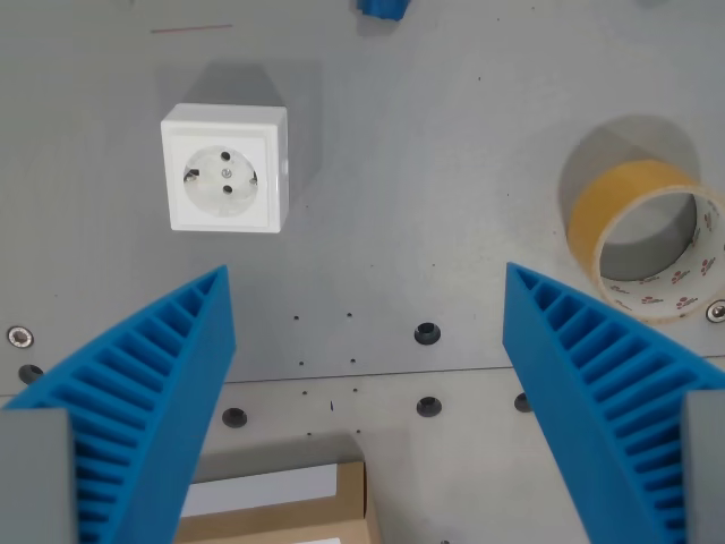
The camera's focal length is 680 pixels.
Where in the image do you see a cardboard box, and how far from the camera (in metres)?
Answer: x=283, y=509, 0.475 m
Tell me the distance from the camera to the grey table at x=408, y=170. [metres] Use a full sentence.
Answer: Seen from the camera, the grey table at x=408, y=170 lies at a depth of 0.422 m.
